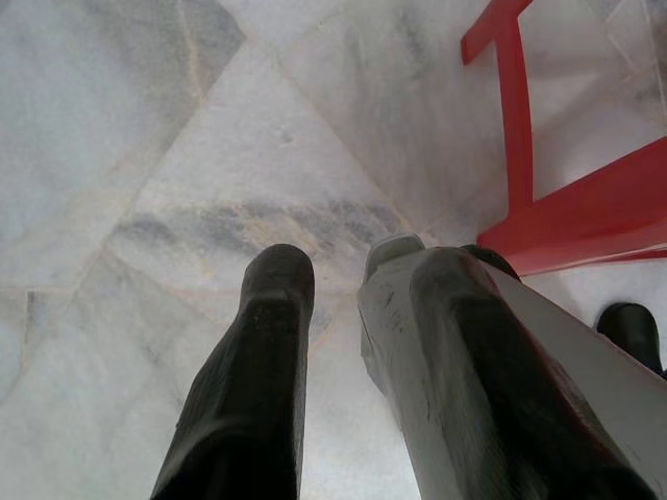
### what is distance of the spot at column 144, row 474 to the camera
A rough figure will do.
Somewhere near 0.55 metres.

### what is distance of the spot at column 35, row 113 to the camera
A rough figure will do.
Somewhere near 0.57 metres.

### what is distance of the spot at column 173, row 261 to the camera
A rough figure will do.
Somewhere near 0.56 metres.

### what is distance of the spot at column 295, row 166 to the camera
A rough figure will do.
Somewhere near 0.55 metres.

